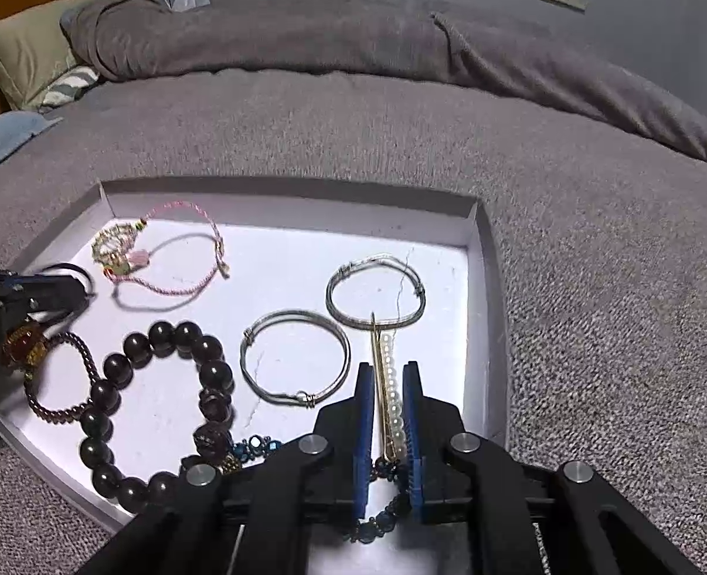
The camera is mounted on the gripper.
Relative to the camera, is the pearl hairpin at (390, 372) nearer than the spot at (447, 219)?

yes

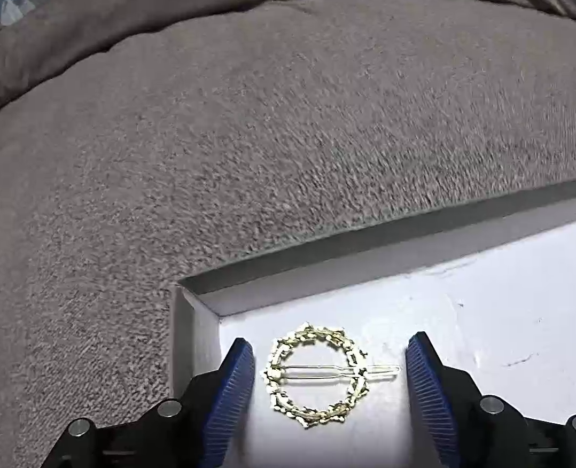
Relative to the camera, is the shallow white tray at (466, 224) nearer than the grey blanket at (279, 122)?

yes

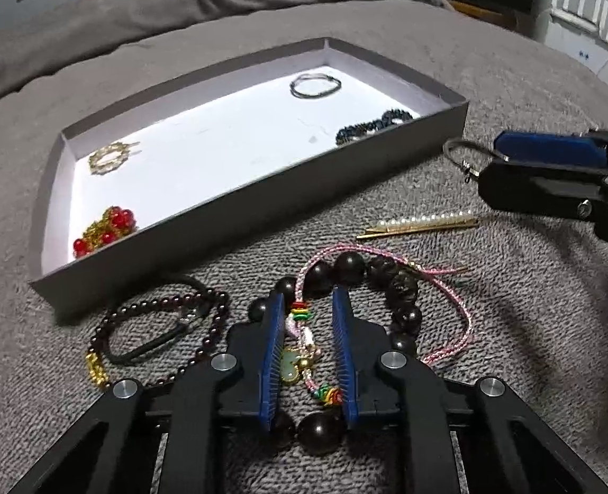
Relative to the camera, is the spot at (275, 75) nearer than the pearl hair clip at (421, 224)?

no

